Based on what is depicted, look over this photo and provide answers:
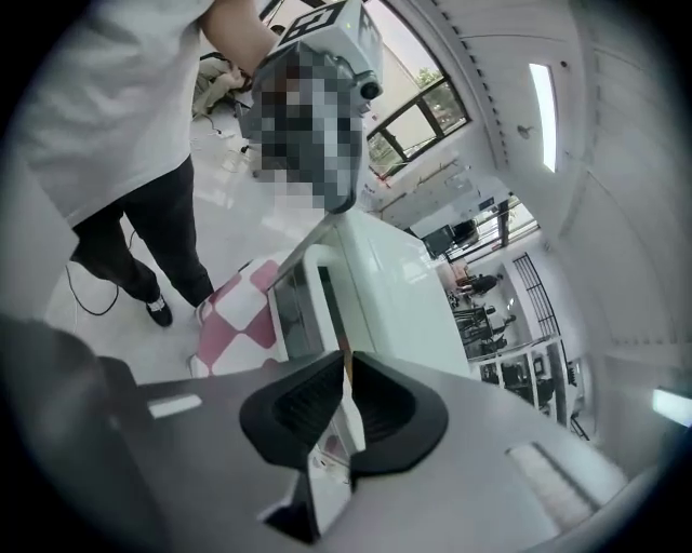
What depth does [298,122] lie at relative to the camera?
0.252 feet

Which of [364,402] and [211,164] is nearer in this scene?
[364,402]

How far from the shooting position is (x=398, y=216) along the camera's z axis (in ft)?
10.804

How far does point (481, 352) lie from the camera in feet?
8.758

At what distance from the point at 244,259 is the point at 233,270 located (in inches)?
4.91

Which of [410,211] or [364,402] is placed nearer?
[364,402]

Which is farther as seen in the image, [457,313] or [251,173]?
[457,313]

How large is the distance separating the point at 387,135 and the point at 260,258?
3.591 metres

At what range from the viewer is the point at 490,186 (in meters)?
2.800

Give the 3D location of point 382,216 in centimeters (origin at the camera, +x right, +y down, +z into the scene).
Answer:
(70.7, -111.8, 329.2)

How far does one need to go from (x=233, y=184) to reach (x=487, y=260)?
18.508 ft

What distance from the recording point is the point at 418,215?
10.664ft

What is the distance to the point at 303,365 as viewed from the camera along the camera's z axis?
0.259 ft

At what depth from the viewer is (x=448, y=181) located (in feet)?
8.222

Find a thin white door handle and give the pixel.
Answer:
(354,422)

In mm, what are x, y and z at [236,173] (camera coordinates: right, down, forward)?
(-1118, -961, 1292)

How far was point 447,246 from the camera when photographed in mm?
3736

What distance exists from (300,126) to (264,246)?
1313mm
